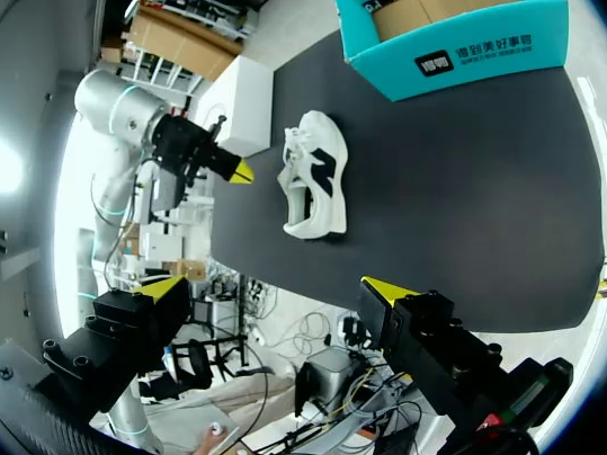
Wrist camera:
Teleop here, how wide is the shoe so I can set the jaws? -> 13.4 centimeters
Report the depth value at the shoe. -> 44.5 centimeters
